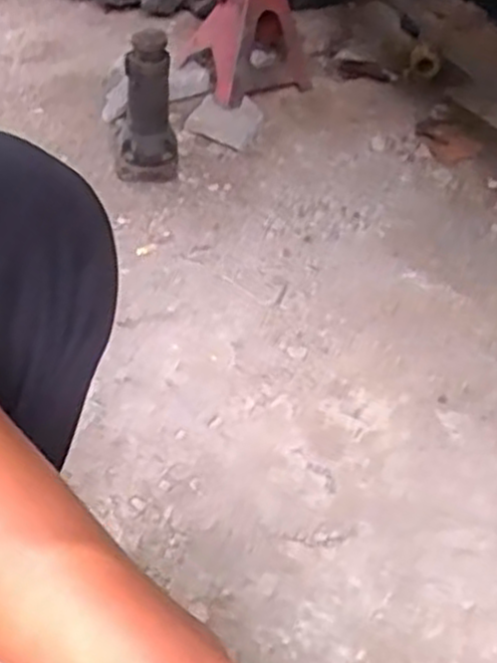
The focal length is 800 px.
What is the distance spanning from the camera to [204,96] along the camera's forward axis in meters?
1.153

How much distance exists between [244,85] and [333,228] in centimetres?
27.4

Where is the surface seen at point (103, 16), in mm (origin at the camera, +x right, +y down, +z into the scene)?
(-251, -549, 1341)

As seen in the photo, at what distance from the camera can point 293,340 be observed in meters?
0.881

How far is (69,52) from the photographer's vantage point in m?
1.287

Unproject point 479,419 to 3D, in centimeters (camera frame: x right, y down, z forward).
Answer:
(22.5, 8.4, 82.2)

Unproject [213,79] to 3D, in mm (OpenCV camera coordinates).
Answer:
(-51, -372, 1157)

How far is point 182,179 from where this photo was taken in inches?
41.91

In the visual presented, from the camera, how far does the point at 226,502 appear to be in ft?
2.463

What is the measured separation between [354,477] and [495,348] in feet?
0.743

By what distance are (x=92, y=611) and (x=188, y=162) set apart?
89.9cm

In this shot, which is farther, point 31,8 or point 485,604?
point 31,8

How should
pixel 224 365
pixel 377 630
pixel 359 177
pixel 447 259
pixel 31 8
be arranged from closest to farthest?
pixel 377 630
pixel 224 365
pixel 447 259
pixel 359 177
pixel 31 8

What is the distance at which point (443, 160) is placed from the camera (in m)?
1.105

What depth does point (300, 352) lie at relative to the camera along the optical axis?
0.870 m

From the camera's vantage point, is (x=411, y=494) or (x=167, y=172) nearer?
(x=411, y=494)

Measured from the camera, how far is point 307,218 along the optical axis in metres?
1.016

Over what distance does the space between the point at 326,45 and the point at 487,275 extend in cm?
61.9

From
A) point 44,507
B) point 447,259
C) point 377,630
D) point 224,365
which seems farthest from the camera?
point 447,259

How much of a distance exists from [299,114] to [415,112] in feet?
0.551

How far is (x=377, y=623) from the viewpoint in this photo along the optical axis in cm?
69.7

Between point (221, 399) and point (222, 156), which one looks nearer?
point (221, 399)

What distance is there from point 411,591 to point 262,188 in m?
0.563
